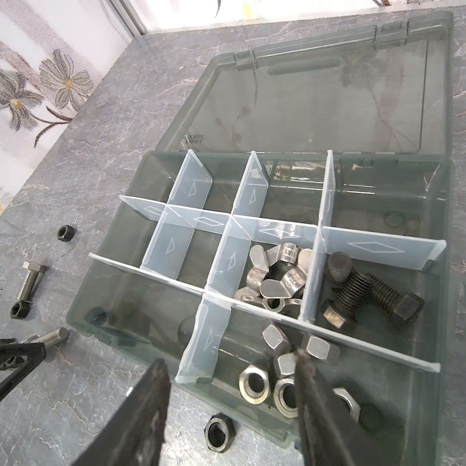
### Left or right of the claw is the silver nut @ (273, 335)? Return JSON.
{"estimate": "right"}

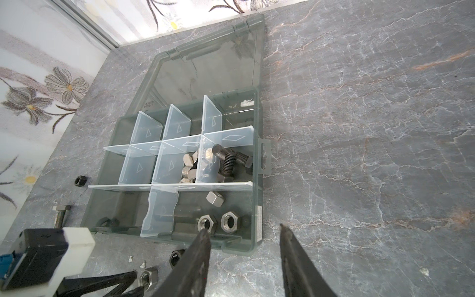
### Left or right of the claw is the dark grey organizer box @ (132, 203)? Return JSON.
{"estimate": "left"}

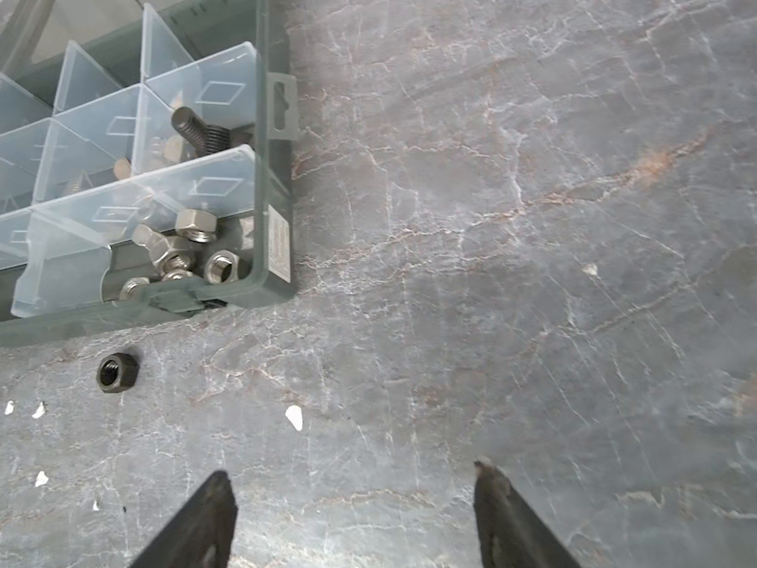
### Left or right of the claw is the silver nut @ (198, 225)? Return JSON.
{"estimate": "left"}

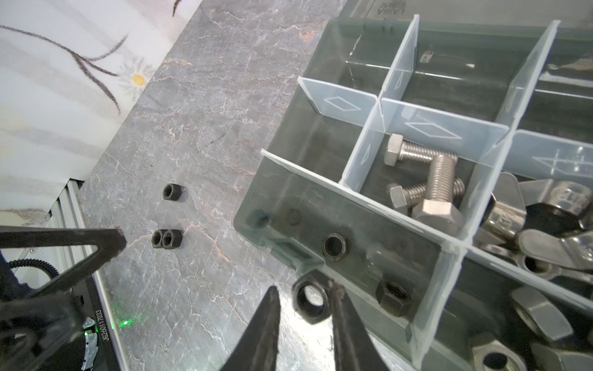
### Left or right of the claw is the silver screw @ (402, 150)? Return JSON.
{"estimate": "right"}

